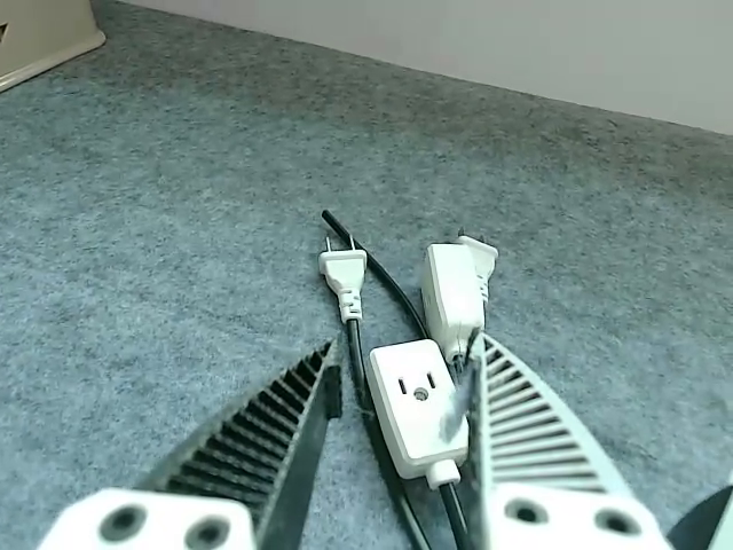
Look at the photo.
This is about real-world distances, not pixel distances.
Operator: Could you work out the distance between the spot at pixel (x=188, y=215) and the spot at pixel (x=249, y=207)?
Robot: My estimate is 1.2 in.
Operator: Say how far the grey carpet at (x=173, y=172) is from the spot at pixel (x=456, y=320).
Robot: About 7.4 in.
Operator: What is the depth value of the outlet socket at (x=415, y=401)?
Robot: I'd say 7.2 in.
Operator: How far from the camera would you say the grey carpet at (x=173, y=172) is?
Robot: About 11.6 in from the camera.
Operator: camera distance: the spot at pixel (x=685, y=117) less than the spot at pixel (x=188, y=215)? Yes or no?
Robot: No.
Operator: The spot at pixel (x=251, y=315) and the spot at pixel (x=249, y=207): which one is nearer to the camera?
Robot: The spot at pixel (x=251, y=315) is closer to the camera.
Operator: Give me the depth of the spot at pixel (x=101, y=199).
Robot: I'd say 10.8 in.
